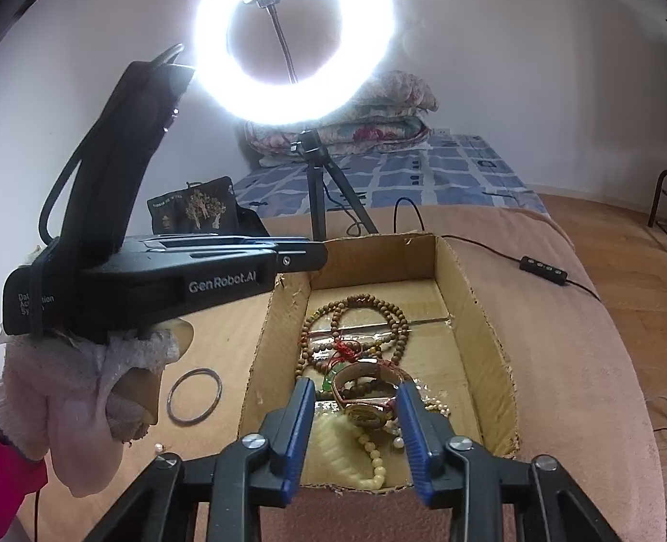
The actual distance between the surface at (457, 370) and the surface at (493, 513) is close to 0.206 m.
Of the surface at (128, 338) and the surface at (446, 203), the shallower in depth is the surface at (128, 338).
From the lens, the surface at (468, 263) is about 0.366 m away.
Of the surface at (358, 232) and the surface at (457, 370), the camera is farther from the surface at (358, 232).
